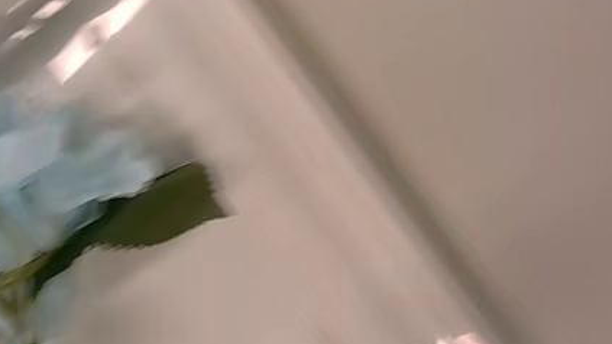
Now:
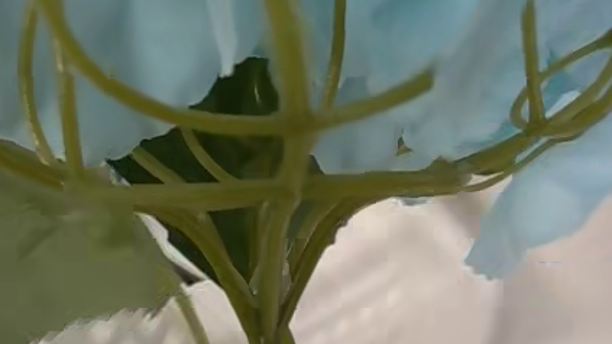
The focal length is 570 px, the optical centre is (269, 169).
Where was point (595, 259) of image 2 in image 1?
out of view
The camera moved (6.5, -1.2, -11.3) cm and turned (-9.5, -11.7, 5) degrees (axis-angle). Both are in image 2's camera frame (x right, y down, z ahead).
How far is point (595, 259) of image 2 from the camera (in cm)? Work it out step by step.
Match in image 1: out of view, so can't triangulate
Depth by eye ≈ 36.4 cm
